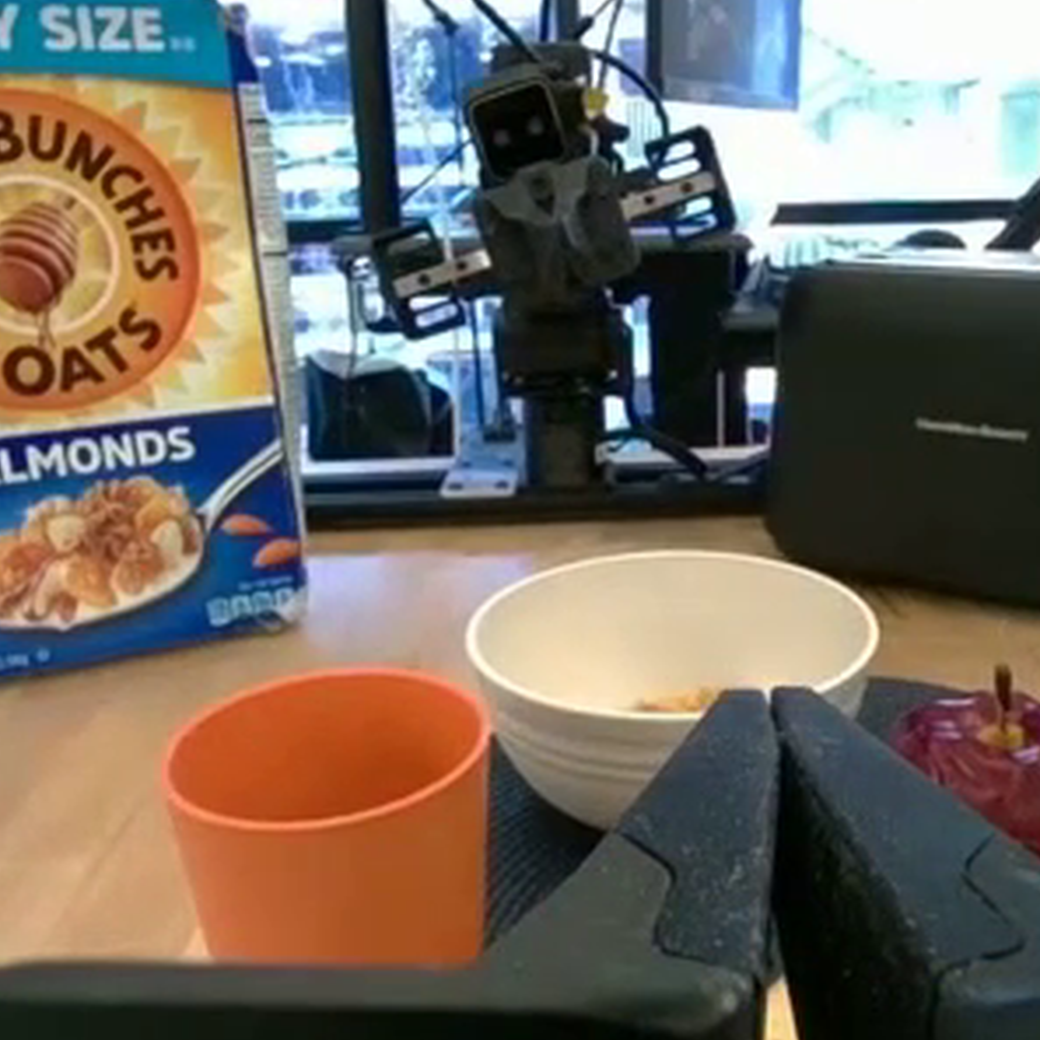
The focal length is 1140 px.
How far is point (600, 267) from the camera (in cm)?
56.1
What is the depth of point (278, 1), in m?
3.25
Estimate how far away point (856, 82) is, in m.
3.47
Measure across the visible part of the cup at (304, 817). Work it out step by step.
True span ≈ 7.1 cm
Endpoints: (173, 817), (484, 817)
Span in the image = 484 - 173 = 311 px
